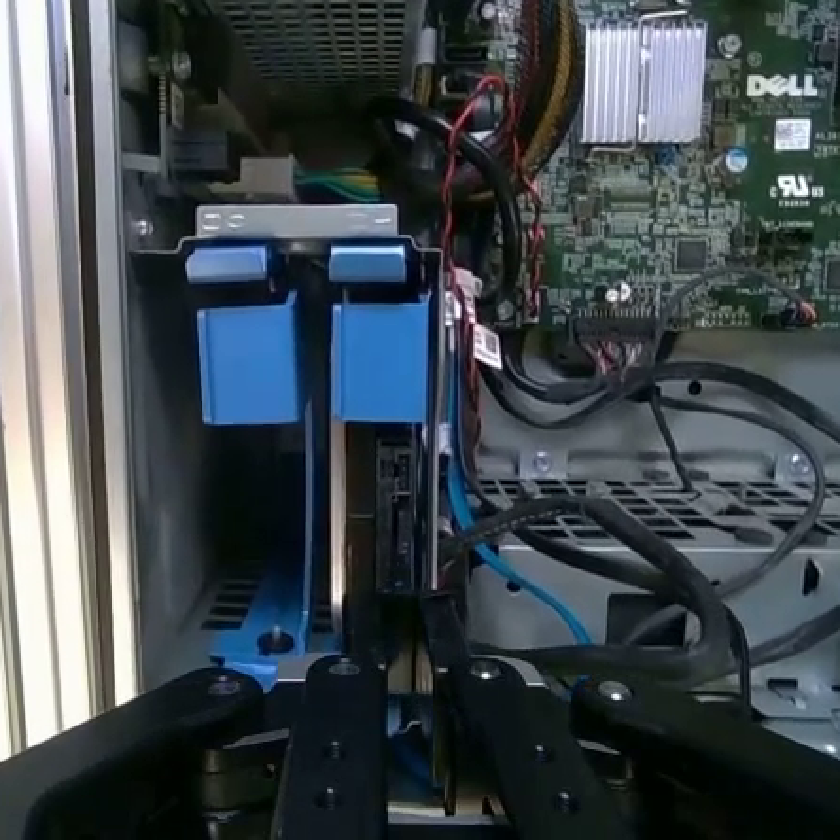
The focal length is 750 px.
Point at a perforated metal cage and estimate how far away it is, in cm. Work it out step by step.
Pixel: (324, 12)
Edge pixels: (216, 12), (420, 12)
Apparent span = 420 - 216 = 204 px
True span ≈ 5.0 cm
Depth = focal length × true span / apparent span = 750 × 5.0 / 204 = 18.4 cm
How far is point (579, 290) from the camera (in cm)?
29.6
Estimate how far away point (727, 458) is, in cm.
31.3
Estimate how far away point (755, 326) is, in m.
0.30
